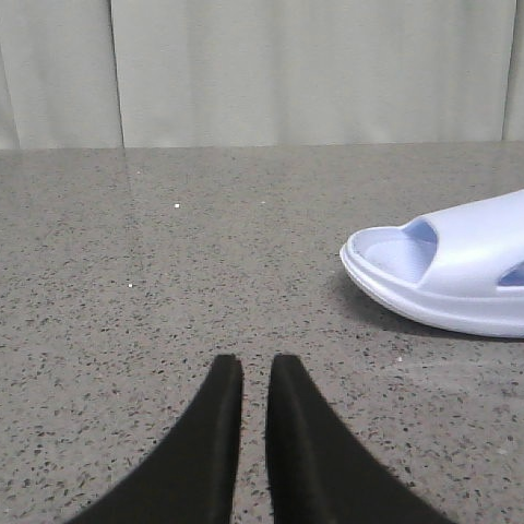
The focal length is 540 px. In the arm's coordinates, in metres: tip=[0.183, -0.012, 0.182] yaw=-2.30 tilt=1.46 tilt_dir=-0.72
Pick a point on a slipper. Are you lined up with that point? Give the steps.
Slipper: at (497, 262)
Going straight down, the gripper lands: below the picture
Offset right in the picture: about 0.117 m
Offset up in the picture: about 0.142 m
Picture right, in the arm's axes = (cos(yaw), sin(yaw)) = (cos(-2.30), sin(-2.30)) = (-0.666, -0.746)
Picture up, in the arm's axes = (-sin(yaw), cos(yaw)) = (0.746, -0.666)
Move = offset right * picture right + offset up * picture up = 0.117 * (-0.666, -0.746) + 0.142 * (0.746, -0.666) = (0.028, -0.182) m
Goal = tip + move = (0.183, -0.012) + (0.028, -0.182) = (0.211, -0.194) m
Length of the move = sqrt(0.028^2 + (-0.182)^2) = 0.184 m
Lined up (within 0.02 m)? 0.184 >= 0.02, so no
